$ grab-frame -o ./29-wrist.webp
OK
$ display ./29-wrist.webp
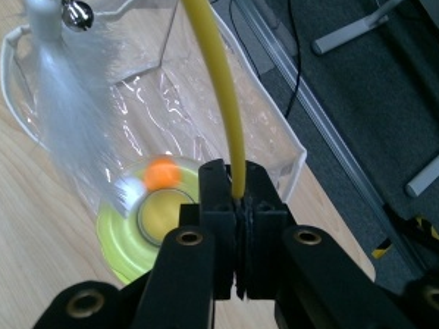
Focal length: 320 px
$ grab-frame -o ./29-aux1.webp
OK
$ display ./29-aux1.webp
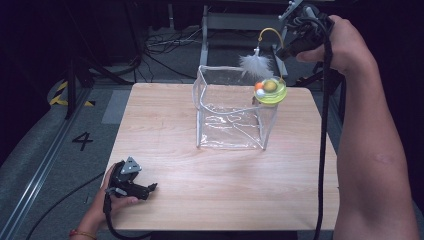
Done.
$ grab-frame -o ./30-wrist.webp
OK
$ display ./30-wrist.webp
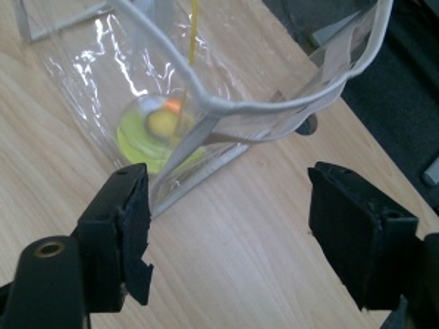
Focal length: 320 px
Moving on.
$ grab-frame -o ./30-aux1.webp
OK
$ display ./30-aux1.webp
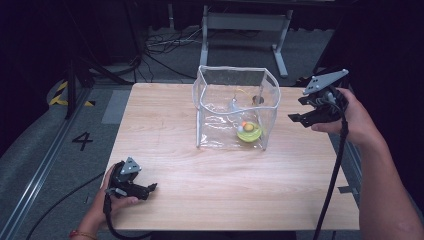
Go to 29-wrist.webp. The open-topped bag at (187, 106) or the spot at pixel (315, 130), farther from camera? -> the spot at pixel (315, 130)
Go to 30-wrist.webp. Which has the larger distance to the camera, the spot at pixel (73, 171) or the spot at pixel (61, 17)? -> the spot at pixel (61, 17)
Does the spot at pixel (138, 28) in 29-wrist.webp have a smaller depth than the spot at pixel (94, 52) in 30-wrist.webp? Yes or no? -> no
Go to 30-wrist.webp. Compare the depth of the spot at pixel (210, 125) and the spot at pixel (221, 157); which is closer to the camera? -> the spot at pixel (210, 125)
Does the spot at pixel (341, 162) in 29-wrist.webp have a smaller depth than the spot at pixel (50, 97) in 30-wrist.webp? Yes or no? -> no
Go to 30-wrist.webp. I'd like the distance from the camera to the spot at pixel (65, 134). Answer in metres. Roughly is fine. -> 0.3 meters
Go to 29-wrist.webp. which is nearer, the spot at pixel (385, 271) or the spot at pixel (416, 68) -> the spot at pixel (385, 271)
